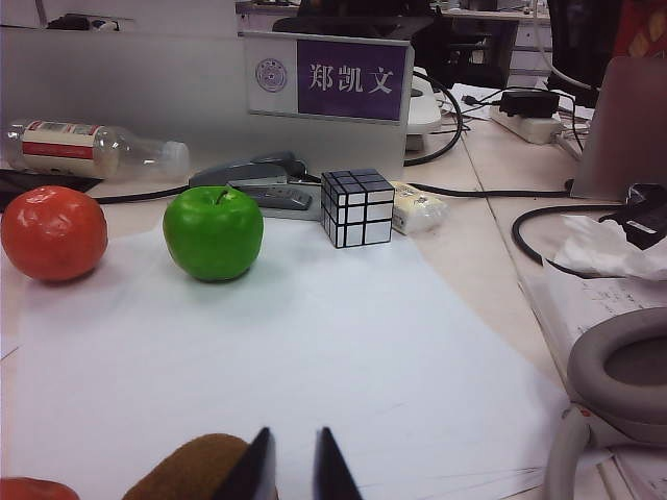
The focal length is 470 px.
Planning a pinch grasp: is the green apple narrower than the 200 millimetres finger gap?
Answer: Yes
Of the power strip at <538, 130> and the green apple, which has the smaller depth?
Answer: The green apple
